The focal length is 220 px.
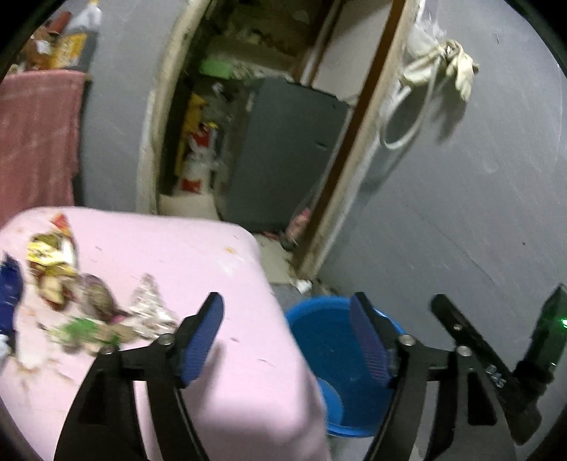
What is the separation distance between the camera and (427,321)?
1.843 ft

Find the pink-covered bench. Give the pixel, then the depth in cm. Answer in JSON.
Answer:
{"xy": [198, 262], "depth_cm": 23.8}

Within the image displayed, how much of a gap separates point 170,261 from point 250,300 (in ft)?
0.337

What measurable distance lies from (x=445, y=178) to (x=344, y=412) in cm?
75.1

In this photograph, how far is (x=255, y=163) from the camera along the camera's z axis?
1.001 m

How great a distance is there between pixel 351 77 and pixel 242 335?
1.404 m

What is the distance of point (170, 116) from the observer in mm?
1048

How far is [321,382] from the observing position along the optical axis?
0.478m

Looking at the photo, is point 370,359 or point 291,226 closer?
point 370,359

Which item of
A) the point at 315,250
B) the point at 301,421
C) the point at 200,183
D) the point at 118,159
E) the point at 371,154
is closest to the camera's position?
the point at 301,421

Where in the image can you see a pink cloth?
[35, 134]

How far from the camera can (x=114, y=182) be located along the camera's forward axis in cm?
49.8

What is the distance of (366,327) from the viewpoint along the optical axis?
0.088 m

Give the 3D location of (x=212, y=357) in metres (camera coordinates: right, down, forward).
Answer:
(-0.058, 0.096, 0.149)

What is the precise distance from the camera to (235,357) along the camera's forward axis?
15.7 cm

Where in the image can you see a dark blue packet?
[10, 294]

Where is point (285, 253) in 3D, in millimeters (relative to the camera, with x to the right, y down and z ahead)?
(5, 85, 1220)

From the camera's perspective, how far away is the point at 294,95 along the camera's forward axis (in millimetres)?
853

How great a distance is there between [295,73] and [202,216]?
1409 mm

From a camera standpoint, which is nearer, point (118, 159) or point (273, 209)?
point (118, 159)
